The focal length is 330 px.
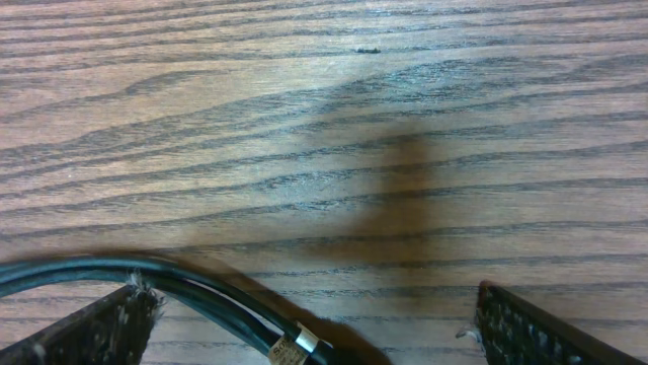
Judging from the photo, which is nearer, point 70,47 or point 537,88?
point 537,88

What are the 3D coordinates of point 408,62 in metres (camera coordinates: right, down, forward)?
(0.025, -0.034, 0.094)

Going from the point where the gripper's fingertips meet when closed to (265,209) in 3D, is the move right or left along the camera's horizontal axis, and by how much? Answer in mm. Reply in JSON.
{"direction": "left", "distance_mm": 17}

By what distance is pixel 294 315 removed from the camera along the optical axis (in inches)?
4.20

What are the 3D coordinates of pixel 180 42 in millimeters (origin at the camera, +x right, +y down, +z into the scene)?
(-45, -44, 104)

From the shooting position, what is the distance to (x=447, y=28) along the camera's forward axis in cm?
9.2

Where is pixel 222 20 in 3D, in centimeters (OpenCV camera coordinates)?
(-3.1, -5.0, 10.1)

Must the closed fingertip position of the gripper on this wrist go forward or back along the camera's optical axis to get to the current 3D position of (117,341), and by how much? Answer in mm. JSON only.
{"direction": "back", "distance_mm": 17}

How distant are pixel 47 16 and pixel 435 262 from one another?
15.0 centimetres

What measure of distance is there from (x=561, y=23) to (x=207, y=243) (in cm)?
12.2

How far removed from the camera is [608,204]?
0.090 m

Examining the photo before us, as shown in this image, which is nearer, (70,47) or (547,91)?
(547,91)

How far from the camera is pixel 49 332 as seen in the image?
0.207ft

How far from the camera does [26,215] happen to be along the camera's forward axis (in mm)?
119

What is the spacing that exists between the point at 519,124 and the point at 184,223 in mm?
107

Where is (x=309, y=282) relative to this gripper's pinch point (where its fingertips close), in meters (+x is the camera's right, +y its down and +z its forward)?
(-0.004, -0.003, 0.010)

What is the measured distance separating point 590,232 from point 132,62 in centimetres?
14.8

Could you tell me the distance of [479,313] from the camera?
0.317 feet

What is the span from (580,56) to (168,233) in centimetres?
13.4

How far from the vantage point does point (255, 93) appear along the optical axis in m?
0.102

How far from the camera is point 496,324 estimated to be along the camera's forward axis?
8.8cm

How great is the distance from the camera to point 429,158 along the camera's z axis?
0.096 meters

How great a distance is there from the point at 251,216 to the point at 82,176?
0.207ft

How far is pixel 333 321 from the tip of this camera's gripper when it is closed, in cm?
1.5
